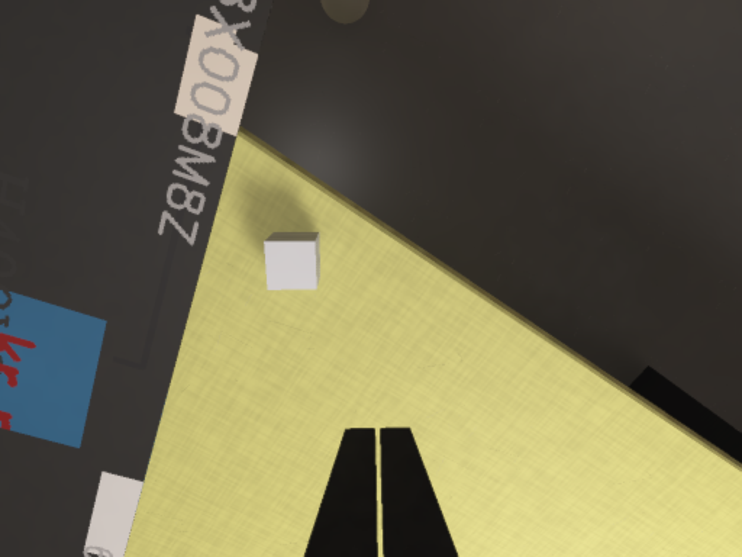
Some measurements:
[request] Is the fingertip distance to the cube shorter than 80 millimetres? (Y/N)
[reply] N
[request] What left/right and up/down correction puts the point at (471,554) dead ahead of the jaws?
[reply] 68 millimetres to the right, then 207 millimetres down
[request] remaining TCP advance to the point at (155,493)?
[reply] approximately 136 millimetres
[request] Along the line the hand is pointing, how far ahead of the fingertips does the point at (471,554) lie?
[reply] approximately 143 millimetres
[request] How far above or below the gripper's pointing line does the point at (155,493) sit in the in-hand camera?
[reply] 147 millimetres down
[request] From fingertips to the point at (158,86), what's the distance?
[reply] approximately 195 millimetres
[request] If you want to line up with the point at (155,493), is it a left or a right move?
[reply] left
